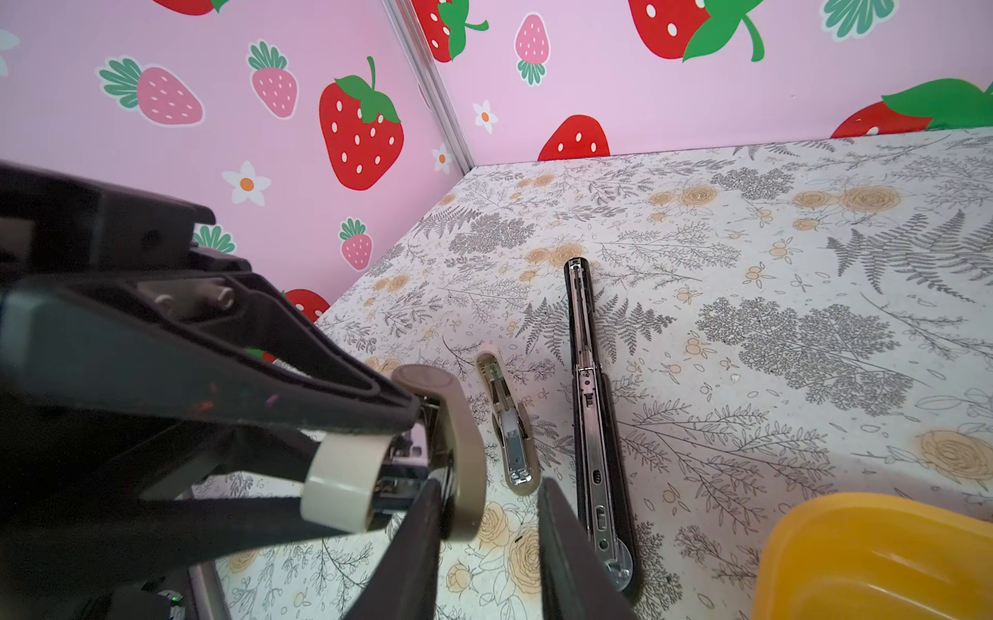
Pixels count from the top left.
How far are you from the yellow bin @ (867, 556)? Measure from the fingertips. (Unit: centimetres)
Answer: 20 cm
